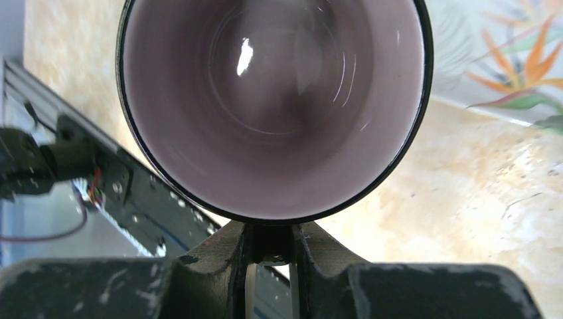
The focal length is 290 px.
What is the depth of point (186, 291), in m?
0.038
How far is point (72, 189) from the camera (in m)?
0.515
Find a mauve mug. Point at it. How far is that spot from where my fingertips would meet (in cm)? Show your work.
Where the fingertips would meet: at (273, 201), depth ≈ 14.9 cm
Mauve mug: at (272, 106), depth ≈ 14.5 cm
Ahead = object depth - fingertip depth = 14.5 - 14.9 = -0.4 cm
Right of the fingertips ≈ -0.1 cm
Down from the fingertips ≈ -4.8 cm
Distance = √(ahead² + right² + down²) = √((-0.4)² + (-0.1)² + (-4.8)²) = 4.8 cm
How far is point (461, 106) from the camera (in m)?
0.213
